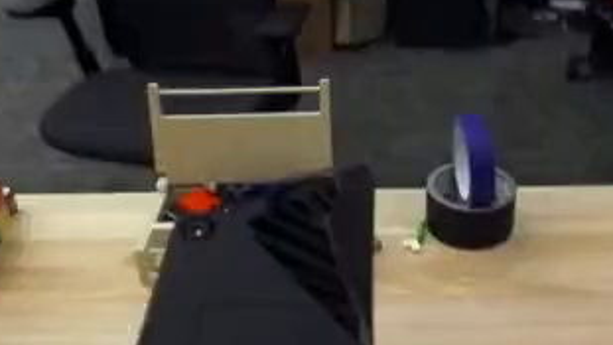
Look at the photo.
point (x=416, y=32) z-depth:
341 centimetres
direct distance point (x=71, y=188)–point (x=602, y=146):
189 centimetres
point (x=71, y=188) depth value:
261 centimetres
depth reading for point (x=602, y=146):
252 centimetres
